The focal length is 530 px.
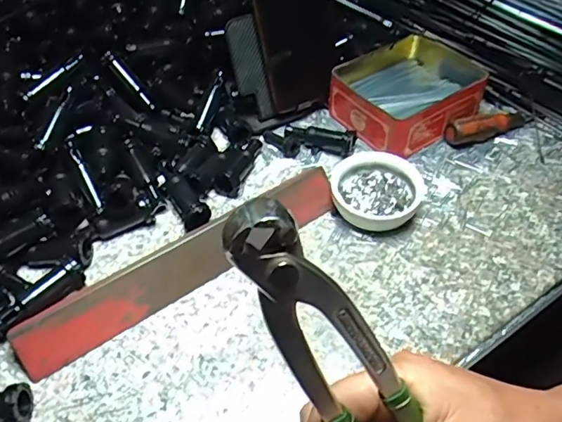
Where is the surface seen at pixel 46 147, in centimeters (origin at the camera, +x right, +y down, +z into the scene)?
(-19.0, -5.1, 42.5)

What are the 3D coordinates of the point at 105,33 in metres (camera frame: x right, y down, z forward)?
(-0.164, -0.165, 0.492)

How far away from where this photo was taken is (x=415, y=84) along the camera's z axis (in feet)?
1.781

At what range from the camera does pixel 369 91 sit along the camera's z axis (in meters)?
0.518

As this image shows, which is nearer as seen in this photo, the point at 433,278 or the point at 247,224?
the point at 247,224

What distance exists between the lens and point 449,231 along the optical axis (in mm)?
422

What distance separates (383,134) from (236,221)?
329 mm

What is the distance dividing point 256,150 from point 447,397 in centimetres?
31.2

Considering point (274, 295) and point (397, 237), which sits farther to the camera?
point (397, 237)

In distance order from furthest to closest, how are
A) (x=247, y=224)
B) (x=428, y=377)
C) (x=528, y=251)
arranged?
(x=528, y=251) > (x=428, y=377) > (x=247, y=224)

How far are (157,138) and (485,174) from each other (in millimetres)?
294

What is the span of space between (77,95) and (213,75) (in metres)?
0.136

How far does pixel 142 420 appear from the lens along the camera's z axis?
1.070 feet

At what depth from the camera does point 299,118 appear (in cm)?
52.3

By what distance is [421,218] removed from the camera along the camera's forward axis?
1.414 feet

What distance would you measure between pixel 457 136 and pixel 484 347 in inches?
8.01

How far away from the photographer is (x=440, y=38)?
544 mm

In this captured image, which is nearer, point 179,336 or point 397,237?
point 179,336

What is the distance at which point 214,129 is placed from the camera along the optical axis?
51.8 cm

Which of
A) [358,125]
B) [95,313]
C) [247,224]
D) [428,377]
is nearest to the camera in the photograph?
[247,224]

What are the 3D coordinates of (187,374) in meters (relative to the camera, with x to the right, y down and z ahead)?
(-0.061, 0.107, 0.346)

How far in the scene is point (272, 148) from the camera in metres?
0.498

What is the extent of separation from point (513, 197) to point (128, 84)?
362mm
